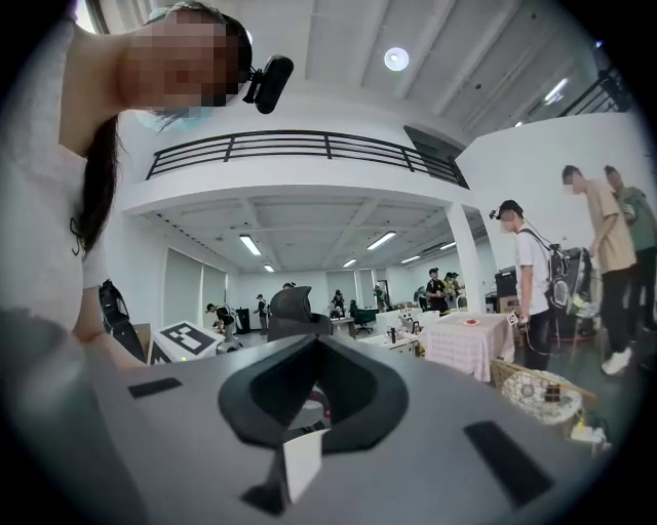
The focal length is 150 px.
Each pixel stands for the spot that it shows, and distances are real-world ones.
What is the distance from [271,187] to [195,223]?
210.1 cm

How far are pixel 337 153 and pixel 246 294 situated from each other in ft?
15.629

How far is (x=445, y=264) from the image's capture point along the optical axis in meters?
4.537

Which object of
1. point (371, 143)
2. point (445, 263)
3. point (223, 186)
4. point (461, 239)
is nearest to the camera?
point (223, 186)

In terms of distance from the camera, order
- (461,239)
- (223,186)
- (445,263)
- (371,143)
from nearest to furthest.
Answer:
(223,186) → (461,239) → (371,143) → (445,263)

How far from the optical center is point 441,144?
361.8 centimetres

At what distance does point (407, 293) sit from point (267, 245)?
186.99 inches

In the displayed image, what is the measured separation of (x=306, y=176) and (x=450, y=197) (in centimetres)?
234.0

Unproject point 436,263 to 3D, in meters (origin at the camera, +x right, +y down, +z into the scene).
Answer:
(4.042, 0.018, 4.763)

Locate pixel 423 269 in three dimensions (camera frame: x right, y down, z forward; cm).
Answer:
(365.1, 24.1, 502.9)

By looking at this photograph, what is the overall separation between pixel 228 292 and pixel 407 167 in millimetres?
5970

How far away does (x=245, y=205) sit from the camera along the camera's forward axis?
2002 mm

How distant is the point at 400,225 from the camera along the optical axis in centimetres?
342.8

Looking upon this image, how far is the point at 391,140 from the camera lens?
2523 mm

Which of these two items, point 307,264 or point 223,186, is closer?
point 223,186

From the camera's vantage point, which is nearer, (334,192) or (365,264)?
(334,192)

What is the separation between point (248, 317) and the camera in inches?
184.95

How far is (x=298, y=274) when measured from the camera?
205.52 inches

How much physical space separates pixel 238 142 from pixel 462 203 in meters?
3.833

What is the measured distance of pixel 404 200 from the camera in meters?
2.047

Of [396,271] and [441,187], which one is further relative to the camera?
[396,271]

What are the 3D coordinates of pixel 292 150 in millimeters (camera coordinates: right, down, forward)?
(-452, -1683, 2005)

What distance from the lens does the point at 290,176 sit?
1.675m
